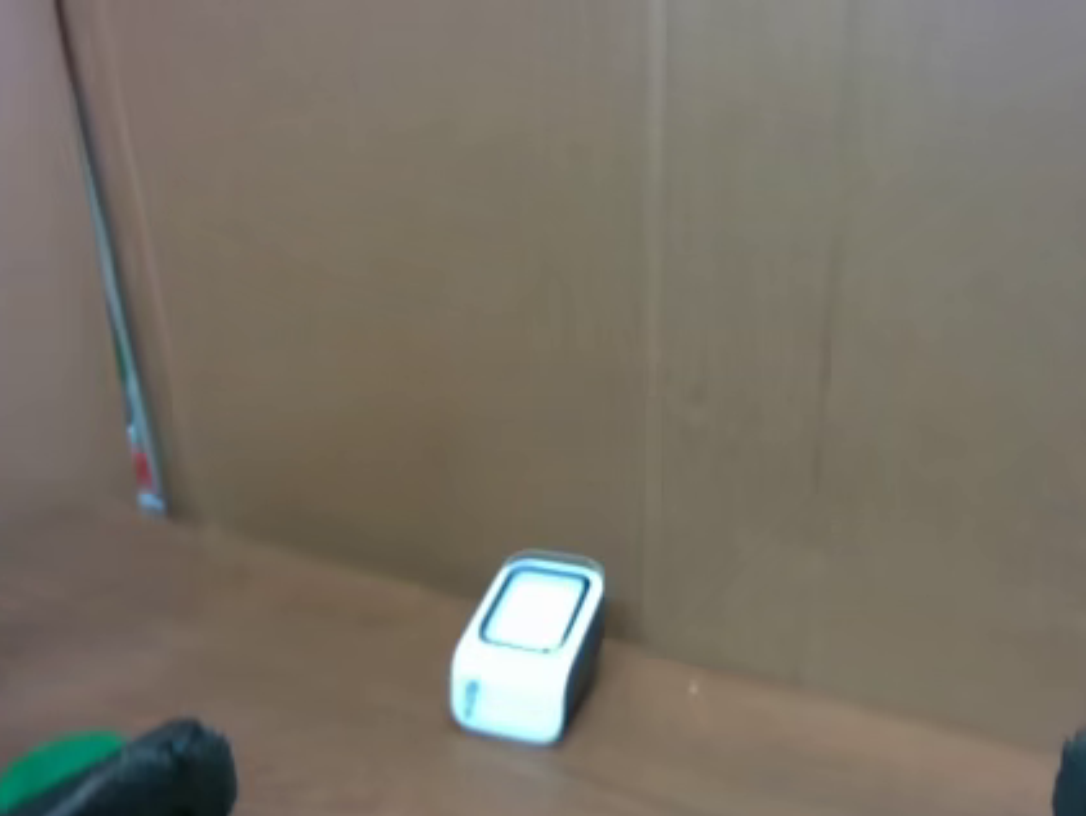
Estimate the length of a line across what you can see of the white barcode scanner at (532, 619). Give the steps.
True size ≈ 14.9 cm
Edge pixels: (510, 737), (545, 552)
Size in pixels = sqrt((545 - 510)^2 + (737 - 552)^2) = 188 px
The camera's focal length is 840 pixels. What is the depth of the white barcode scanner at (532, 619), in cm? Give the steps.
Depth = focal length * true size / size in pixels = 840 * 14.9 / 188 = 66.6 cm
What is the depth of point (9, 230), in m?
0.907
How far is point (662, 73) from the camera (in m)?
0.590
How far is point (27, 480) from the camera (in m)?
0.982
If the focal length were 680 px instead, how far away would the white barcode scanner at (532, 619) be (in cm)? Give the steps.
Depth = focal length * true size / size in pixels = 680 * 14.9 / 188 = 53.9 cm
